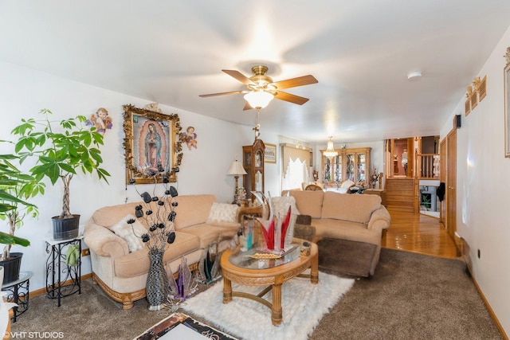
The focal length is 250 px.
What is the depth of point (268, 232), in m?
2.48
